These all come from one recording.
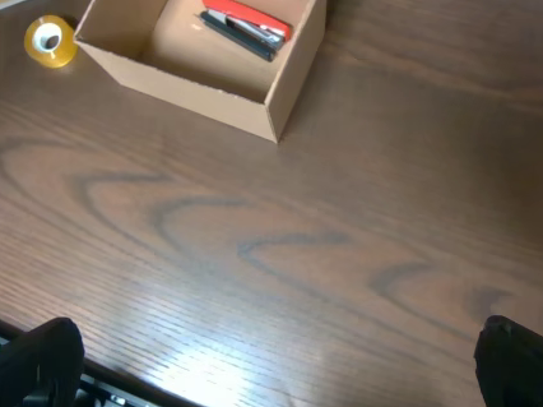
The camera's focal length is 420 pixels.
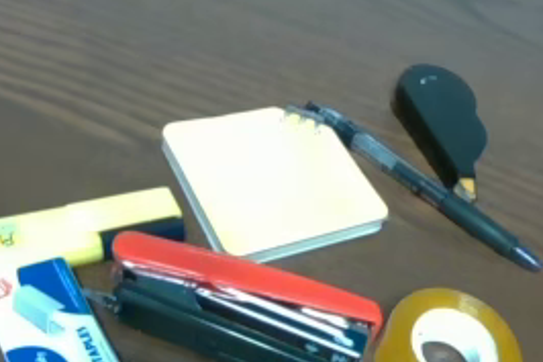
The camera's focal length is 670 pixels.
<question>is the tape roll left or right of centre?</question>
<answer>right</answer>
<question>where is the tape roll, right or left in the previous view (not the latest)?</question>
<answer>left</answer>
